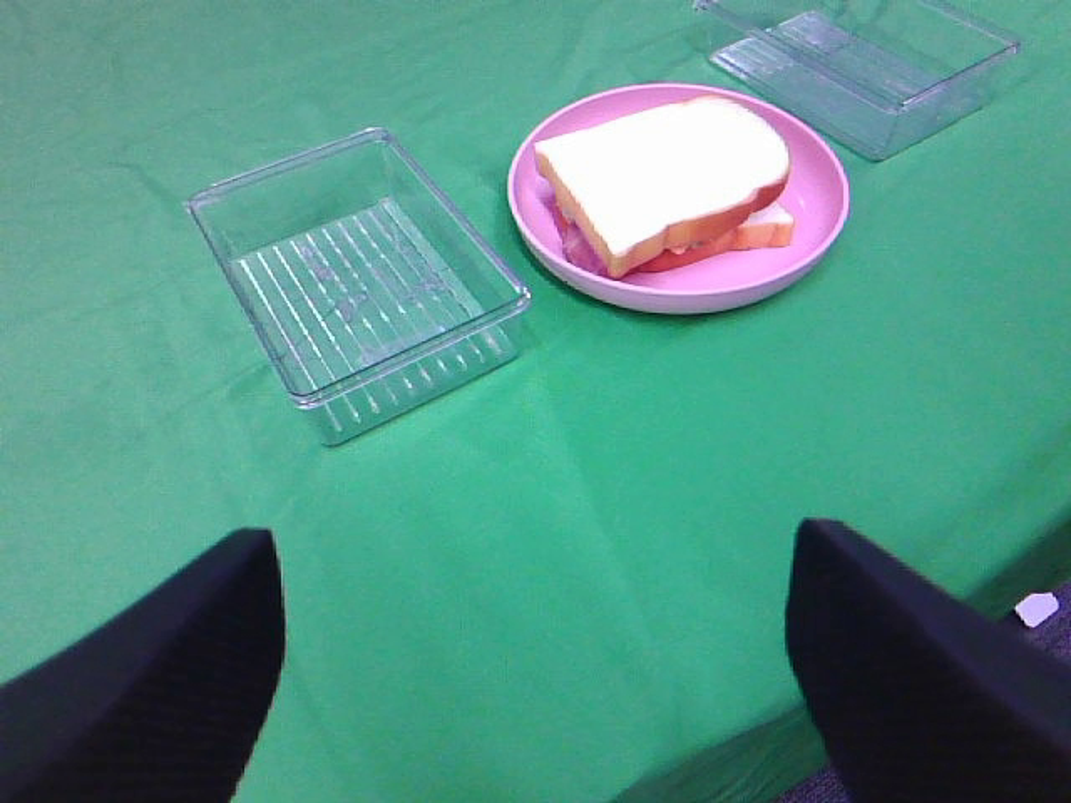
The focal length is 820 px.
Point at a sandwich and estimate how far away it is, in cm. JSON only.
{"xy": [668, 183], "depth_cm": 49.1}
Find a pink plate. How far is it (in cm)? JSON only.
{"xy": [812, 208], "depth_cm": 52.5}
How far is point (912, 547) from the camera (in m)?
0.39
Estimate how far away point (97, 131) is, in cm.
63.3
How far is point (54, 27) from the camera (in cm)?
74.4
